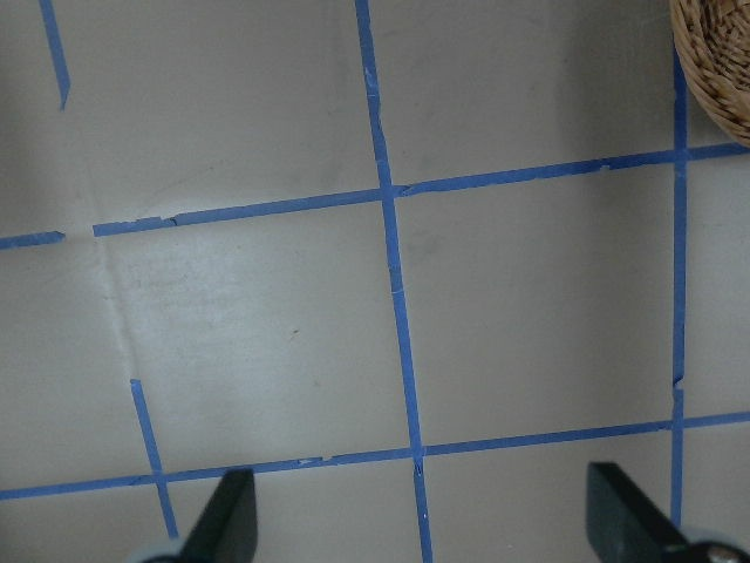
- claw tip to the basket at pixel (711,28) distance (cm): 41
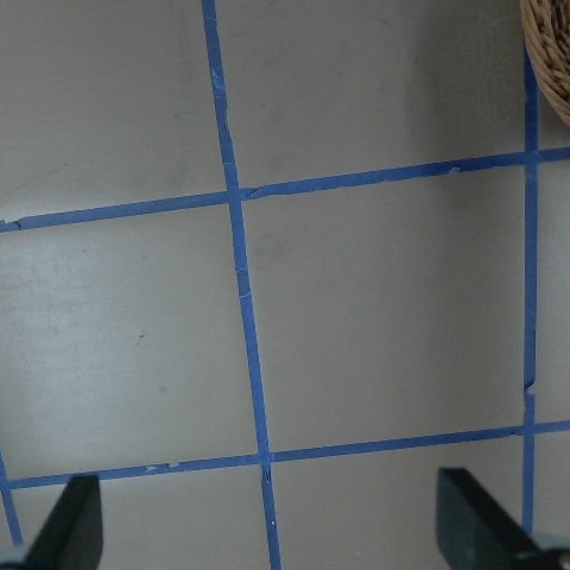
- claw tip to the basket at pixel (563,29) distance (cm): 41
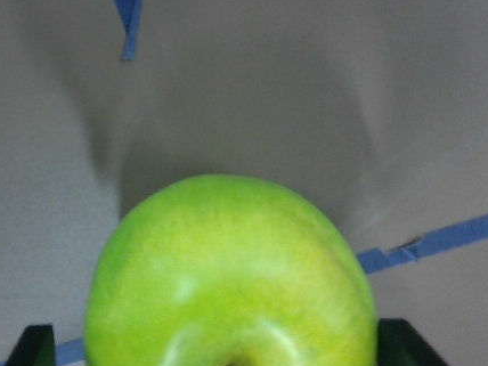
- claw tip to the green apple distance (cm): 3
